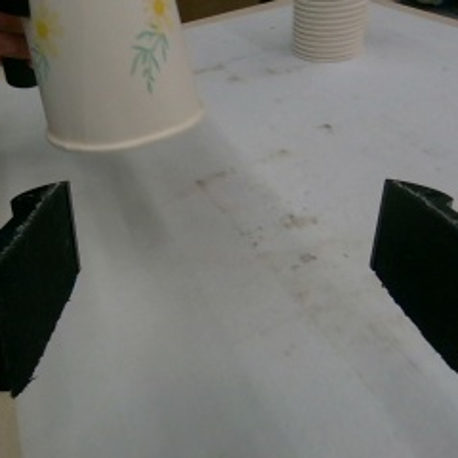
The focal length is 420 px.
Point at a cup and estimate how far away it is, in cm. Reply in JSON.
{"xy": [329, 20], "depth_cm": 39.6}
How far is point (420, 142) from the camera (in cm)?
29.9
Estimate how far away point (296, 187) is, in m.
0.275
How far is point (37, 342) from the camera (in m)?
0.085
